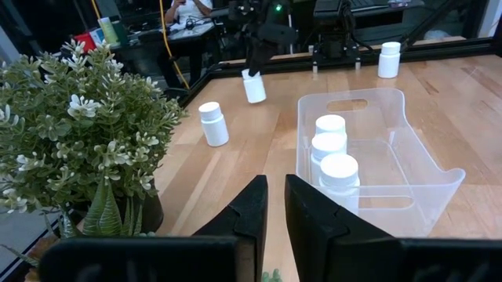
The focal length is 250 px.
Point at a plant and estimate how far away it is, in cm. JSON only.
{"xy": [89, 121], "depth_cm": 20.6}
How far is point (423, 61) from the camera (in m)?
0.640
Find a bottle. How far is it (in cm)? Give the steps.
Pixel: (209, 110)
Opposite edges: (207, 102), (219, 145)
Span in the image = √((219 - 207)² + (145 - 102)²) = 45 px
Physical span ≈ 7.9 cm
Distance = focal length · physical span / span in the image = 250 · 7.9 / 45 = 43.9 cm
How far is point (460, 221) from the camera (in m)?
0.262
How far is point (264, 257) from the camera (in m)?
0.064
